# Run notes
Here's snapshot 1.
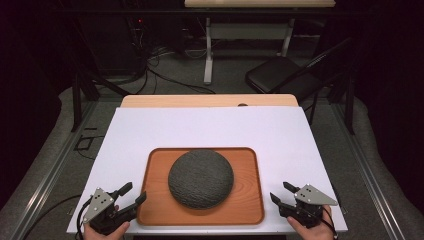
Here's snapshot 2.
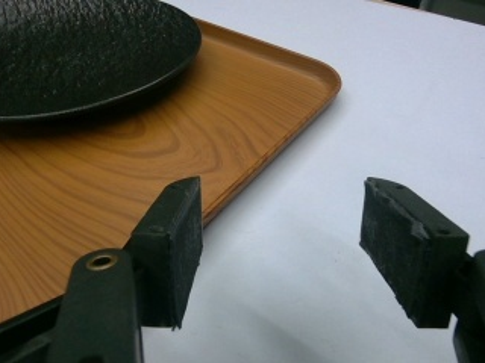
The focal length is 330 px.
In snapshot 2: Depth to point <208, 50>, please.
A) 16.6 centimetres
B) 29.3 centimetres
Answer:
B
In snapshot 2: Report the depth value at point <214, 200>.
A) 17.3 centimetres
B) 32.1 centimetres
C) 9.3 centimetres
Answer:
A
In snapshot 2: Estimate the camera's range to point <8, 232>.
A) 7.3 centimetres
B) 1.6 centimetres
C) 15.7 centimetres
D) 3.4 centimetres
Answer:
C
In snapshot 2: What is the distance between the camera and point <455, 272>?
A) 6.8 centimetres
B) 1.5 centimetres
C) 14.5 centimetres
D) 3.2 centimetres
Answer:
A
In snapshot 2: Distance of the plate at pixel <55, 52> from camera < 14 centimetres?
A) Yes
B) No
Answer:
B
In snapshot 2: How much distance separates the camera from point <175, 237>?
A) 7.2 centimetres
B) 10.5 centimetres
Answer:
A
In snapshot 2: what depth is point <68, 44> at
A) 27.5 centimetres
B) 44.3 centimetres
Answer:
A
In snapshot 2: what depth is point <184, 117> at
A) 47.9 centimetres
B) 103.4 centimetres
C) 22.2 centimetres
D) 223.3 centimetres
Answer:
C
